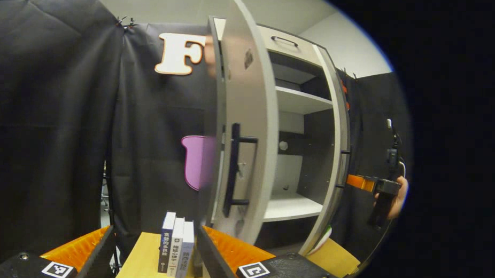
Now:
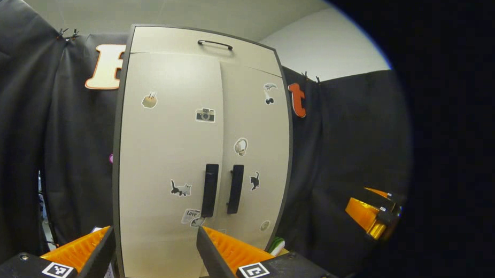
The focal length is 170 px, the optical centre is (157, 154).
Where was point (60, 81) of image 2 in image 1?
[126, 65]
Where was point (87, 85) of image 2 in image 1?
[157, 69]
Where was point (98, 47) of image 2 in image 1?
[161, 35]
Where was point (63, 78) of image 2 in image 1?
[128, 62]
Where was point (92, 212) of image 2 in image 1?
[157, 197]
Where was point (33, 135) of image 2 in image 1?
[103, 116]
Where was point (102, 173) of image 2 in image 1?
[172, 157]
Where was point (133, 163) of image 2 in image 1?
hidden
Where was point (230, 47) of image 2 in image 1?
[295, 44]
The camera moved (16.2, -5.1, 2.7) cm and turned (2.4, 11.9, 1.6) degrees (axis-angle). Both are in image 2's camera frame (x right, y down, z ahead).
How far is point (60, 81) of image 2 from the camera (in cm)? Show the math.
Same point in image 1: (126, 65)
Lens distortion: too large to triangulate
Depth ≈ 67.6 cm
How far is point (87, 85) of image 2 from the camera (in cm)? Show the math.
Same point in image 1: (157, 69)
Lens distortion: too large to triangulate
Depth ≈ 68.6 cm
